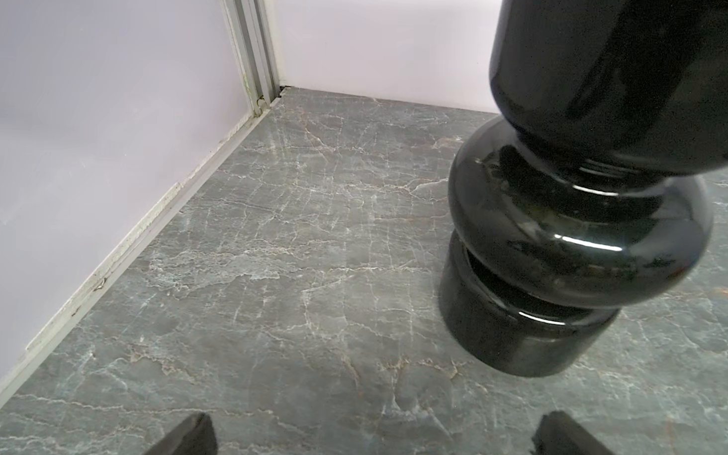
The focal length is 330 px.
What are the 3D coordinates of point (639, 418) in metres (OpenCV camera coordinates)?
(0.144, 0.094, 0.169)

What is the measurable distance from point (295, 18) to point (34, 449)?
0.42 m

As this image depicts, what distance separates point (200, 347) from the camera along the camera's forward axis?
202 mm

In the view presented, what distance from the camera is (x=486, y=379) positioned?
0.18 metres

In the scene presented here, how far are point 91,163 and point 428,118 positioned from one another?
0.31 m

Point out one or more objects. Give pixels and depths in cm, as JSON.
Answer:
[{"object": "black vase", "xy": [576, 237], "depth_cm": 12.5}]

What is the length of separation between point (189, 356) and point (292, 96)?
0.31 m

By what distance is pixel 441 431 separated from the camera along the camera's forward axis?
0.550 feet

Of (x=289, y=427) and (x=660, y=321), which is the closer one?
(x=289, y=427)

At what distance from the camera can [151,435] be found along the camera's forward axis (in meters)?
0.17

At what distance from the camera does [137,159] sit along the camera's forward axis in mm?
299

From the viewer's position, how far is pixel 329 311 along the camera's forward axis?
8.50 inches

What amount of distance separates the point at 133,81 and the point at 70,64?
4.4 cm

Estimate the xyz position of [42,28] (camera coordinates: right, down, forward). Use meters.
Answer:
(-0.212, -0.122, 0.230)

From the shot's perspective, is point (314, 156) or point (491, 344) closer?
point (491, 344)

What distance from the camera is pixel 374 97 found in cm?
43.7

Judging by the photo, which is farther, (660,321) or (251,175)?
(251,175)

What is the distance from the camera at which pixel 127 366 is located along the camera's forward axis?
19.5cm
